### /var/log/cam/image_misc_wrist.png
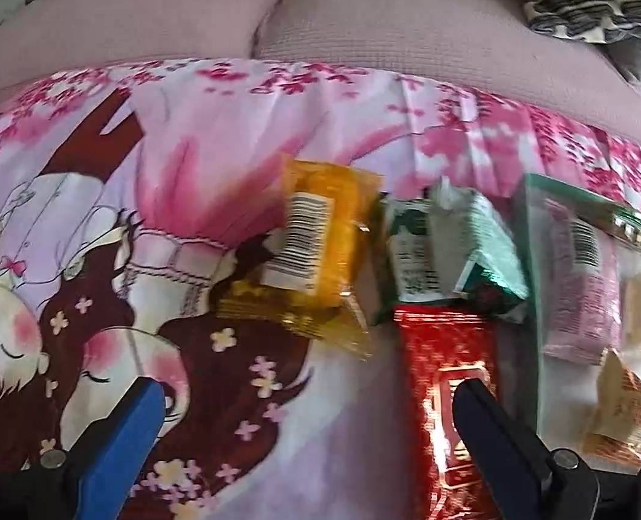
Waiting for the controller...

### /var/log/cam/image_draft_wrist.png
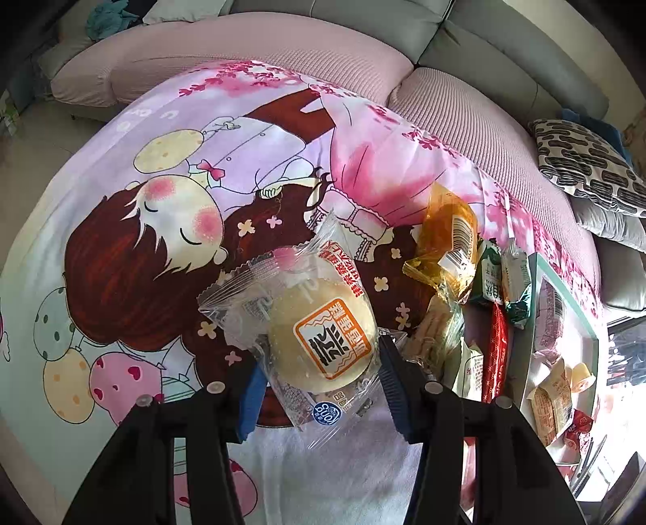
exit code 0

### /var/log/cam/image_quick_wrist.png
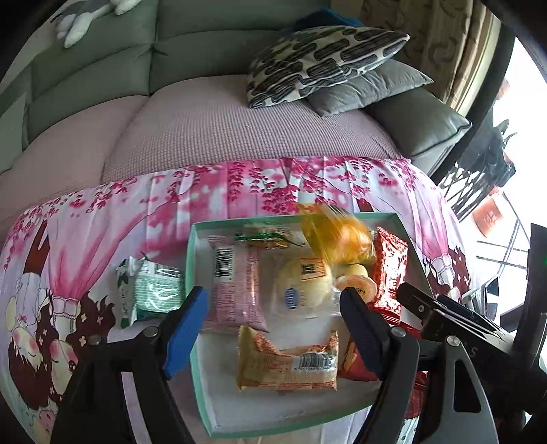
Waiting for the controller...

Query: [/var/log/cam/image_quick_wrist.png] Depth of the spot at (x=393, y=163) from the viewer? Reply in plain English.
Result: Around 41.0cm.
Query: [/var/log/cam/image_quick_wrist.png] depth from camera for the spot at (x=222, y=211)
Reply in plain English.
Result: Around 27.6cm.
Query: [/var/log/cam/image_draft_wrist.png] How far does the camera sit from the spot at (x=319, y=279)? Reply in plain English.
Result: Looks like 10.5cm.
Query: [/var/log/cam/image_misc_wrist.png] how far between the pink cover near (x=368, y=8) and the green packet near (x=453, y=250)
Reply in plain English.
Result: I'd say 38.0cm.
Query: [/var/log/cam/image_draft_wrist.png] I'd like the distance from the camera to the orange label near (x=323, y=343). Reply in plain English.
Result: Somewhere near 9.8cm.
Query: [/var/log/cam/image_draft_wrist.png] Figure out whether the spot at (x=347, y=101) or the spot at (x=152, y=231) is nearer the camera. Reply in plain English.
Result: It's the spot at (x=152, y=231).
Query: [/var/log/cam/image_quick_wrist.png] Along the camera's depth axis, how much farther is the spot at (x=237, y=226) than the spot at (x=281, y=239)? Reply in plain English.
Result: 4.0cm, approximately.
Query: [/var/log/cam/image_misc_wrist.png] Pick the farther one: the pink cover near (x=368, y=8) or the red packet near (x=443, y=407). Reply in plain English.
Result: The pink cover, by depth.
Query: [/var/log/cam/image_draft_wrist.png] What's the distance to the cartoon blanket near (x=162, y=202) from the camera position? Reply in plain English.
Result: About 15.7cm from the camera.
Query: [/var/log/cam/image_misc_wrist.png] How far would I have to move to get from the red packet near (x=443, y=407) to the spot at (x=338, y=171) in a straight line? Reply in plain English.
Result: It's about 13.3cm.
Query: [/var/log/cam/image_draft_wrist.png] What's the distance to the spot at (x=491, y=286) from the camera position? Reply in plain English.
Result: 18.3cm from the camera.
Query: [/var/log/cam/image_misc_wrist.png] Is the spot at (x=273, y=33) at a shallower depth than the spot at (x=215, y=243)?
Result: nope
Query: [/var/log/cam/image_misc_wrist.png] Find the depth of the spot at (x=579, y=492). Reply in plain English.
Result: Its depth is about 5.4cm.
